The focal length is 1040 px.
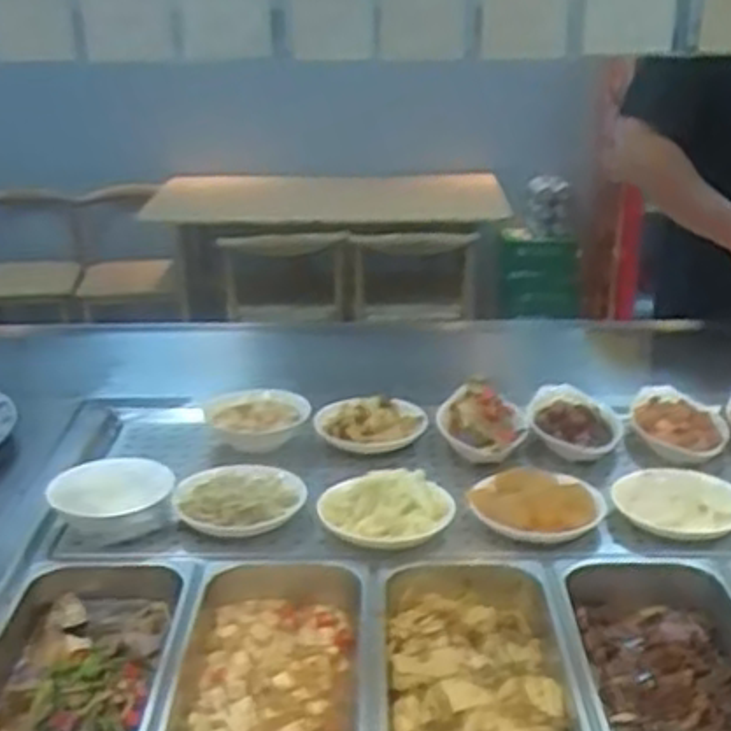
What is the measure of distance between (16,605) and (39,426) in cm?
44.1

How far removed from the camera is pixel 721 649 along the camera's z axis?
99.4cm

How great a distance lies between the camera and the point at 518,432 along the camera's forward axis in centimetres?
130.8

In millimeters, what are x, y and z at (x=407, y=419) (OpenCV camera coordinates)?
(54, 70, 1331)

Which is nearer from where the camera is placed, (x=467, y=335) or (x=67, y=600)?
(x=67, y=600)

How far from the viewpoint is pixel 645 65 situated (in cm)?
160.7

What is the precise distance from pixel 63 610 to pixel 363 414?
0.46 metres

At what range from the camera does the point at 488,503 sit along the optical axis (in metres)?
1.14

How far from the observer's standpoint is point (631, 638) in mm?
1016

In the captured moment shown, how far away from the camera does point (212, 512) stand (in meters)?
1.10

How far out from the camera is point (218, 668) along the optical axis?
949mm

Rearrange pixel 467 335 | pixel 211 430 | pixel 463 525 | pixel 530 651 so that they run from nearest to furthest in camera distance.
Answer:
pixel 530 651 → pixel 463 525 → pixel 211 430 → pixel 467 335

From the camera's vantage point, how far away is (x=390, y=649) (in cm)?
94.2

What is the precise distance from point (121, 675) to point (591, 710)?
0.41 meters

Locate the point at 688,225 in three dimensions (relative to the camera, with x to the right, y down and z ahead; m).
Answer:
(0.541, -0.235, 1.758)

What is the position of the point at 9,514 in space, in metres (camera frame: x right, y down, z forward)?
(-0.400, 0.168, 1.165)

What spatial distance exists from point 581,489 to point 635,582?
0.416 ft

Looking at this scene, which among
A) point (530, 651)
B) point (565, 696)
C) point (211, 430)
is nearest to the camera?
point (565, 696)

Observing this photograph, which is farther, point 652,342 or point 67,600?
point 652,342

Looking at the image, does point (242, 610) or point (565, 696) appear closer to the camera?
point (565, 696)

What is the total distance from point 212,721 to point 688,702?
16.65 inches

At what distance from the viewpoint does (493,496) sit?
3.775ft

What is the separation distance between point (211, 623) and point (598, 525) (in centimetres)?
42.0
